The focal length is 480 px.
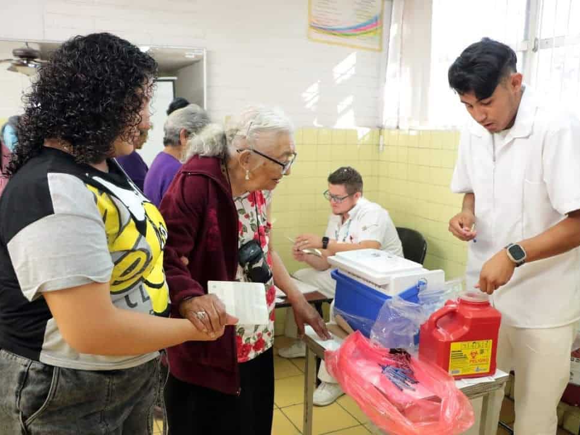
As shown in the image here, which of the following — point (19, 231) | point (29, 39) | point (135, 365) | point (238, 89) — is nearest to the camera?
point (19, 231)

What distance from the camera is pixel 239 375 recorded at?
5.13 feet

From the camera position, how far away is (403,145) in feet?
12.6

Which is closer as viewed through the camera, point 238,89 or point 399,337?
point 399,337

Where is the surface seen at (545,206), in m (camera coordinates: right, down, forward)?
(0.88, -0.04, 1.67)

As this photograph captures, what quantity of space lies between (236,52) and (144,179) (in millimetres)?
1240

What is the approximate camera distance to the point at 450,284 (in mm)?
1747

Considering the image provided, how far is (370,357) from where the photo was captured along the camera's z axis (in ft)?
5.25

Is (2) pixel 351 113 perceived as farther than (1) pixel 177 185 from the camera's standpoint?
Yes

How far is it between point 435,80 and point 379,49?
0.71 m

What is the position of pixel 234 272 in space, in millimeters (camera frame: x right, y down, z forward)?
(-177, 177, 1523)

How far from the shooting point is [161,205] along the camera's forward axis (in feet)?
4.80

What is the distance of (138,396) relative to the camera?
115 centimetres

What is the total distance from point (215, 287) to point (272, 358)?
607 mm

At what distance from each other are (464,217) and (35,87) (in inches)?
61.1

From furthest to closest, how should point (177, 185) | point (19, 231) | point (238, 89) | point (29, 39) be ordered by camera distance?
point (238, 89), point (29, 39), point (177, 185), point (19, 231)

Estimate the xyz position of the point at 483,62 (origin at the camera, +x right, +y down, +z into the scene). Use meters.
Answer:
(0.63, -0.51, 1.58)

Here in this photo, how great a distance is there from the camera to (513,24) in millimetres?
2898

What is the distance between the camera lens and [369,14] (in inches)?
153

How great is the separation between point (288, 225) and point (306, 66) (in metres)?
1.25

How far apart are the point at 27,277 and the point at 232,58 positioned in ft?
9.70

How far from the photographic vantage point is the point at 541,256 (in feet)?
5.20

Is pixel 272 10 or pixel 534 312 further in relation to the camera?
pixel 272 10
